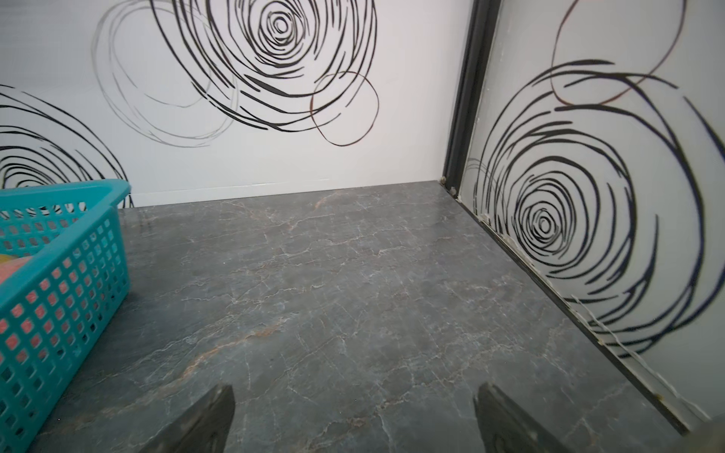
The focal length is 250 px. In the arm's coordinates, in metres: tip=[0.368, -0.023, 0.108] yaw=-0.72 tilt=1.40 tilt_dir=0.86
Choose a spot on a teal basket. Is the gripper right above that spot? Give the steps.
Teal basket: at (61, 296)
Spot straight below the gripper: below the picture
Error right in the picture ≈ -0.214 m
Error up in the picture ≈ 0.069 m
Picture right, in the arm's axes = (cos(yaw), sin(yaw)) = (cos(-0.72), sin(-0.72)) = (0.752, -0.659)
Picture up, in the arm's axes = (-sin(yaw), cos(yaw)) = (0.659, 0.752)
Move = error right · picture right + error up · picture up = -0.214 · (0.752, -0.659) + 0.069 · (0.659, 0.752) = (-0.115, 0.193) m
New position = tip + move = (0.368, -0.023) + (-0.115, 0.193) = (0.253, 0.170) m
Length of the move = √((-0.115)² + 0.193²) = 0.225 m
Lined up (within 0.02 m)? 0.225 ≥ 0.02, so no
